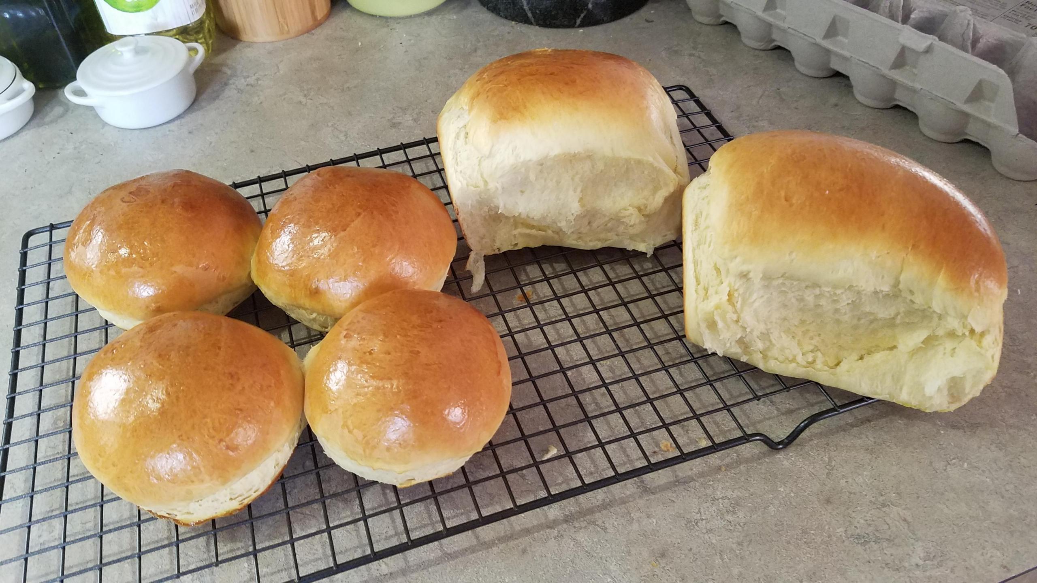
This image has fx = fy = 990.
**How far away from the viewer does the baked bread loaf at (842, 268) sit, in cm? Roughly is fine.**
About 49 centimeters.

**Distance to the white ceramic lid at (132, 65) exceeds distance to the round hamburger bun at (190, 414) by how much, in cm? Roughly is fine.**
About 24 centimeters.

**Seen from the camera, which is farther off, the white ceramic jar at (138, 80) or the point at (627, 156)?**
The white ceramic jar at (138, 80).

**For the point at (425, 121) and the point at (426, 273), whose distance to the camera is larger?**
The point at (425, 121).

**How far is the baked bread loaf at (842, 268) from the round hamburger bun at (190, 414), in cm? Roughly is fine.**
About 32 centimeters.

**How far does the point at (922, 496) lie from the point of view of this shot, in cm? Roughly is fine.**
About 49 centimeters.

